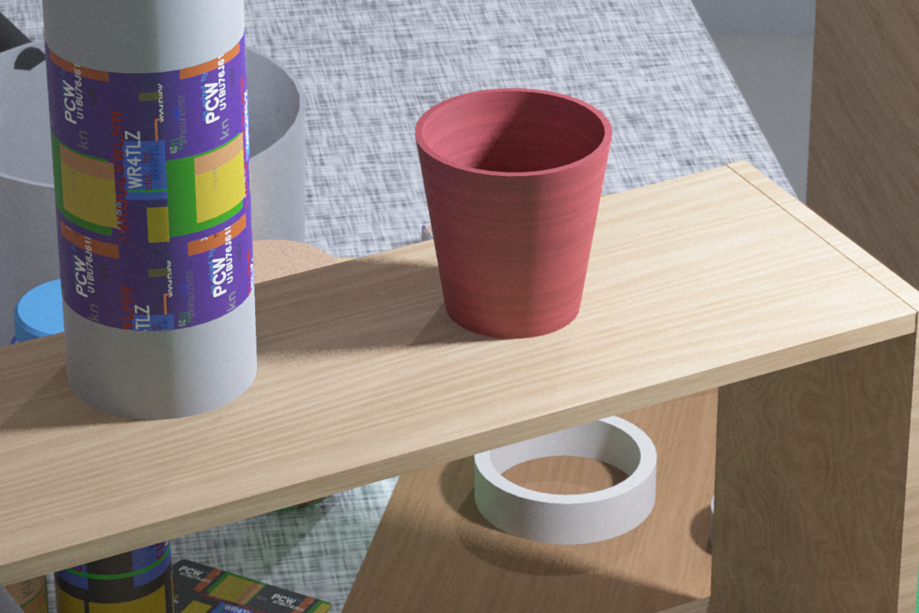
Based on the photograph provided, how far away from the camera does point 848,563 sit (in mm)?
1555

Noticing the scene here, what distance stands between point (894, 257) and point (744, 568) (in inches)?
37.27

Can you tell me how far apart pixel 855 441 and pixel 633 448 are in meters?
0.271

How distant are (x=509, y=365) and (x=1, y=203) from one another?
510 millimetres

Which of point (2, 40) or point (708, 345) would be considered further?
point (2, 40)

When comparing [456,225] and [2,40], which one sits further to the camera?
[2,40]

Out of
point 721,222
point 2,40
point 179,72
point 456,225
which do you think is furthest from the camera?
point 2,40

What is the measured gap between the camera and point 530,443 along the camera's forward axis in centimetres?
180.3

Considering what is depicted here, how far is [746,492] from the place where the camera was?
162.6 cm

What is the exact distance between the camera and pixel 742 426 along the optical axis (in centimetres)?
161.4

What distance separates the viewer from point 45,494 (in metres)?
1.333

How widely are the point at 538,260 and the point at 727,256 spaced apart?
0.385 ft

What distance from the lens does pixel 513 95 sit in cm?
145.3

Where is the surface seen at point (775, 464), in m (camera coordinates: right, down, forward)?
(0.143, 0.072, 1.594)

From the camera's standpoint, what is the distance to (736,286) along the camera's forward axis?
4.832ft

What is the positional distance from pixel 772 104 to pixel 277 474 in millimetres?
2760

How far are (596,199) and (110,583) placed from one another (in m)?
0.306

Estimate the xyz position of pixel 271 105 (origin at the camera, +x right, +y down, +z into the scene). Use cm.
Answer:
(-10.5, -11.3, 197.3)

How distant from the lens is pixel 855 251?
1498mm

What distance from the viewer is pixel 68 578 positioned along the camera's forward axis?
5.162 ft

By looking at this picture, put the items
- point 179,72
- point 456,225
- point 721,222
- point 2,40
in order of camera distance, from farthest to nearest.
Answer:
point 2,40, point 721,222, point 456,225, point 179,72

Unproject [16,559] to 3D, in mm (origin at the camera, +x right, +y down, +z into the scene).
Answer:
(-163, 93, 1294)
